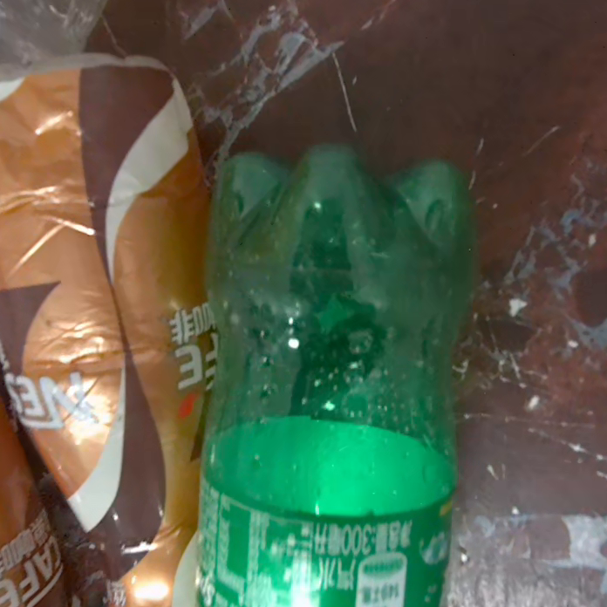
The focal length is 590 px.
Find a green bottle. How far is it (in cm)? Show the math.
Location: (343, 255)
Opposite edges: (202, 484), (453, 492)
Span in the image = sqrt((453 - 202)^2 + (492 - 484)^2) = 251 px
Actual span ≈ 5.5 cm
Distance from the camera = focal length * actual span / span in the image = 590 * 5.5 / 251 = 12.9 cm
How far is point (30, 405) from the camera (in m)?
0.141
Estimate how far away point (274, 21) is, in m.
0.174
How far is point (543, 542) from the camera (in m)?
0.162
